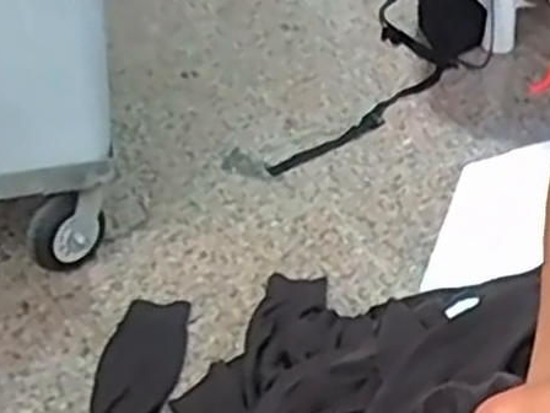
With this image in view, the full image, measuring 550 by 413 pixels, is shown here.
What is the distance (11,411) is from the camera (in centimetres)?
117.0

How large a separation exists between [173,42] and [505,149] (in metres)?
0.708

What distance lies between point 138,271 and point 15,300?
0.543ft

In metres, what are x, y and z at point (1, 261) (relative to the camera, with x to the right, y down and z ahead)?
(-0.382, 0.076, 1.373)

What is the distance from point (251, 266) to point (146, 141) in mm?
366

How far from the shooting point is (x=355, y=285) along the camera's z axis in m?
1.319

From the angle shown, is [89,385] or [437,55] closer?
[89,385]

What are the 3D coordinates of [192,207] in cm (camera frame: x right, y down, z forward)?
(-12.6, 0.0, 146.1)

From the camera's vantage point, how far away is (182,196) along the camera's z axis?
148.6 cm

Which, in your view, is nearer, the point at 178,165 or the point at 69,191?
the point at 69,191

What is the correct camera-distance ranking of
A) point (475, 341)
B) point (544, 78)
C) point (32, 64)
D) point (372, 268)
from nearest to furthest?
point (475, 341) < point (32, 64) < point (372, 268) < point (544, 78)

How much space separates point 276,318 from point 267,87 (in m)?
0.612

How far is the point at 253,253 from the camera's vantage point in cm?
137.5

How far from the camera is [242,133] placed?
1.628m

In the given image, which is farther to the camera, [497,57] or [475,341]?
[497,57]

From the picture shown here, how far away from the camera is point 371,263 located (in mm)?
1356

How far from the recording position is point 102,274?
4.453ft

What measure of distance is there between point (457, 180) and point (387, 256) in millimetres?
212

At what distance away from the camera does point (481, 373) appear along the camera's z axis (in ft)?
2.498

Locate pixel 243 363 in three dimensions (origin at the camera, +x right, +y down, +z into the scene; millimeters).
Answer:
(-38, 197, 1197)

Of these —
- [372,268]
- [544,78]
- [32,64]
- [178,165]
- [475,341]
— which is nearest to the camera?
[475,341]

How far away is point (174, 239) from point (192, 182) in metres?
0.140

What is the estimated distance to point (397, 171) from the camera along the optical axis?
1519 millimetres
